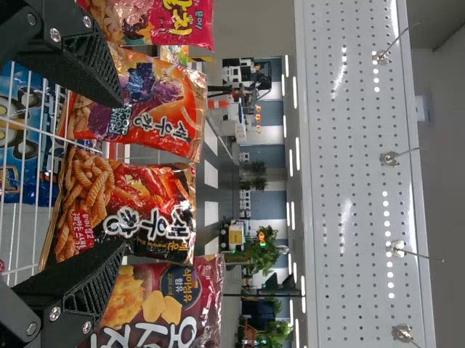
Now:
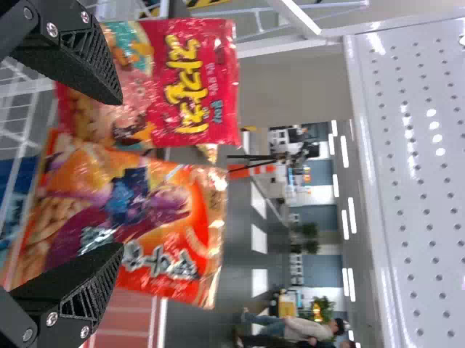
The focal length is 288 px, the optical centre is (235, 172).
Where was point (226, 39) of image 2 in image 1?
out of view
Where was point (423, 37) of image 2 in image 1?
out of view
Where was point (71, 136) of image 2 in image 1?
hidden
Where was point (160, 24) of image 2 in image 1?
out of view
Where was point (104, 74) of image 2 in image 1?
on the gripper
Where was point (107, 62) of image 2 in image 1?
on the gripper
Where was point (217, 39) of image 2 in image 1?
out of view
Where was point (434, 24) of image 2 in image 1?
out of view
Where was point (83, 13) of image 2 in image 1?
on the gripper
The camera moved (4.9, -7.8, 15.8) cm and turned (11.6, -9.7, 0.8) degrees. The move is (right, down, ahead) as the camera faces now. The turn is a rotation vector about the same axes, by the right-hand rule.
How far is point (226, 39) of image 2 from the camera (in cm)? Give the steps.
Match in image 1: out of view, so can't triangulate
Depth ≈ 37.7 cm
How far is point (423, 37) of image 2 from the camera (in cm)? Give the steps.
Match in image 1: out of view, so can't triangulate
Depth ≈ 34.9 cm
